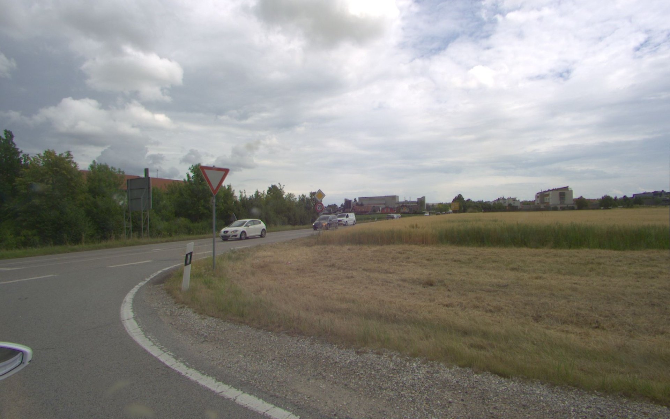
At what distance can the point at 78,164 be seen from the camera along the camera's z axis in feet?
106

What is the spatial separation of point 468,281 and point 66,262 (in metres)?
14.1

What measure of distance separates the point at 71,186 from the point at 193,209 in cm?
1563

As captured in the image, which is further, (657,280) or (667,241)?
(667,241)

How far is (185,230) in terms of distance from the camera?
37917 mm

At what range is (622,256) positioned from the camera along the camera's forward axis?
11.4m

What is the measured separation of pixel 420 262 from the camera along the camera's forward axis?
11.0 m

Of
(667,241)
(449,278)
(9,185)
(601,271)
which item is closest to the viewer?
(449,278)

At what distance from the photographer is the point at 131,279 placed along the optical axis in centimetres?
853

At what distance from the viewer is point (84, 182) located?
28.4 m

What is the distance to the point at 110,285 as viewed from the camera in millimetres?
7812

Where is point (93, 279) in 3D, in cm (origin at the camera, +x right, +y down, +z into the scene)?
(-608, 153, 862)

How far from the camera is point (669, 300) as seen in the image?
6292 millimetres

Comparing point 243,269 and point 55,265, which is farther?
point 55,265

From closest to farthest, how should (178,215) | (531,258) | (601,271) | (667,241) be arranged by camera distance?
(601,271) → (531,258) → (667,241) → (178,215)

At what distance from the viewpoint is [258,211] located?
1975 inches

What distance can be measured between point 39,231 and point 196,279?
25928mm

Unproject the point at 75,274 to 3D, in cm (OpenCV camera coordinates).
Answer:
(-701, 153, 925)

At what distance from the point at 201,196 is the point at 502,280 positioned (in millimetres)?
40208

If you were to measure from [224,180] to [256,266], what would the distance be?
8.95 feet

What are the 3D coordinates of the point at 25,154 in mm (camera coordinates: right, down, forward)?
(-27880, -5263, 30800)

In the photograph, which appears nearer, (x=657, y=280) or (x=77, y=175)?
(x=657, y=280)

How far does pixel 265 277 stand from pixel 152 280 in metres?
2.78
